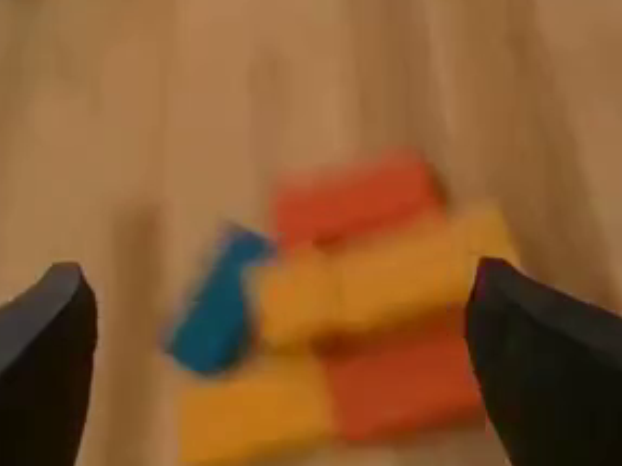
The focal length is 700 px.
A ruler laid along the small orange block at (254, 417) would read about 0.056 m.
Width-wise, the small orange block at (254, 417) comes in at 0.031 m.
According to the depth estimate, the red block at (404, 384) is 0.232 m from the camera.
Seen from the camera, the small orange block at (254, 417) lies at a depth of 0.250 m.
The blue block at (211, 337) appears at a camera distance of 0.272 m.
